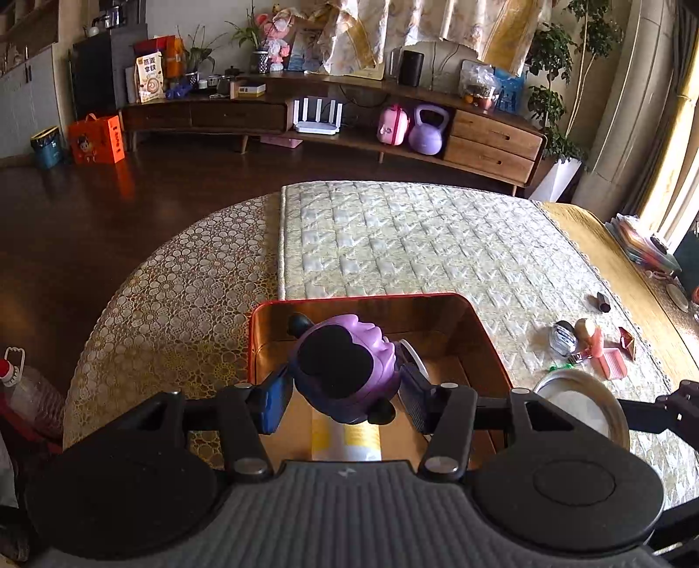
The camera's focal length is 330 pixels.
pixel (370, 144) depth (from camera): 1.6 m.
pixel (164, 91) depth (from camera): 1.6 m.
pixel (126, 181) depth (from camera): 1.5 m.
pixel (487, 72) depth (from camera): 1.3 m.
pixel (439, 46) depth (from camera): 1.4 m.
